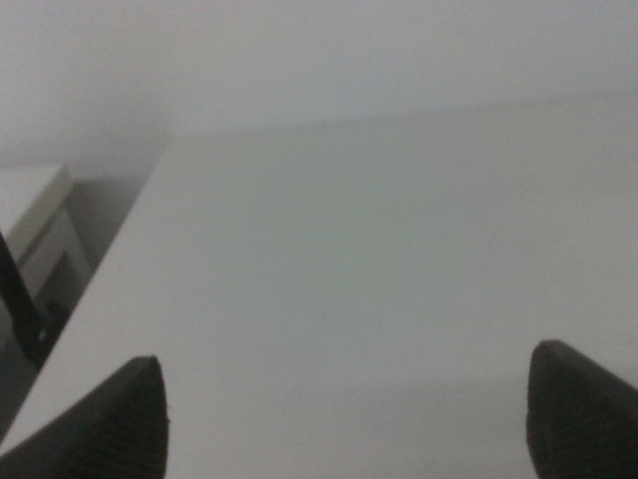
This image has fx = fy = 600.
> the spot at (108, 123) or the spot at (265, 430) nearer to camera
[A] the spot at (265, 430) [B] the spot at (108, 123)
[A] the spot at (265, 430)
> In this picture, how far from the camera is the spot at (368, 304)?
[A] 81.7 cm [B] 18.3 cm [C] 38.6 cm
[C] 38.6 cm
> How far away from the viewer does the spot at (282, 92) sit?
[A] 62.9 cm [B] 30.7 cm [C] 128.7 cm [D] 15.0 cm
[A] 62.9 cm
